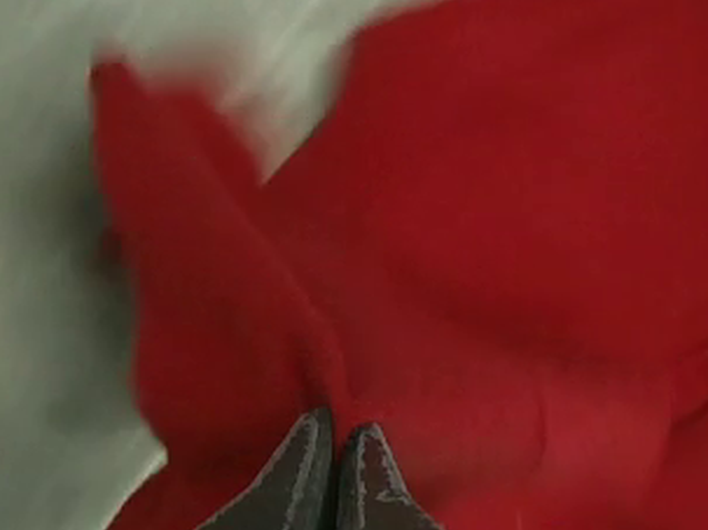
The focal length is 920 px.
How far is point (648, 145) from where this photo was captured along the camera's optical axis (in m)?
0.456

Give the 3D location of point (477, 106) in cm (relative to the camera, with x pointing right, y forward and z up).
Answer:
(5.3, 39.4, 6.7)

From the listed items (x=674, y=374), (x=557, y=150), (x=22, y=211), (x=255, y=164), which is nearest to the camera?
(x=22, y=211)

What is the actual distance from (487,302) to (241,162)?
12.2 cm

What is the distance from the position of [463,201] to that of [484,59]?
68mm

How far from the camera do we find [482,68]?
40.0cm

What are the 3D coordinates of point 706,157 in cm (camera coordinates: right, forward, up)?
(18.8, 48.5, 5.7)

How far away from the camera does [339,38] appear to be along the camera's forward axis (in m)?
0.364

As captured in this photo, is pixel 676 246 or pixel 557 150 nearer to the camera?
pixel 557 150

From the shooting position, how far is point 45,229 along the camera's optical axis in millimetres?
297

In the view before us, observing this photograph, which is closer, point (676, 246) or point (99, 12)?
point (99, 12)

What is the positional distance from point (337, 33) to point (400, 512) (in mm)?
289

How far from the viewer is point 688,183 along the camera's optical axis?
0.475 meters

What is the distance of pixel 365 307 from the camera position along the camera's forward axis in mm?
325

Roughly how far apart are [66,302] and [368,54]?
0.503 ft

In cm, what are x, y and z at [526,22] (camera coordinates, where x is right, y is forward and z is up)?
(7.9, 42.1, 11.0)

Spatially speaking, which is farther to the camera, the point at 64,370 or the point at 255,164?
the point at 255,164

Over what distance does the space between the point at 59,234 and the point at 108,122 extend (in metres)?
0.056

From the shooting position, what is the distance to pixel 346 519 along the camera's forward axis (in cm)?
9.8

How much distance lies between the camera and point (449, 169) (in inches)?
14.86

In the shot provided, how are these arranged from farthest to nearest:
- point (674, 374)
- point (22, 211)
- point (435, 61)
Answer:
point (674, 374), point (435, 61), point (22, 211)

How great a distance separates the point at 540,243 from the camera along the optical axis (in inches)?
15.95

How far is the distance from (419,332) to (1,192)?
15.3cm
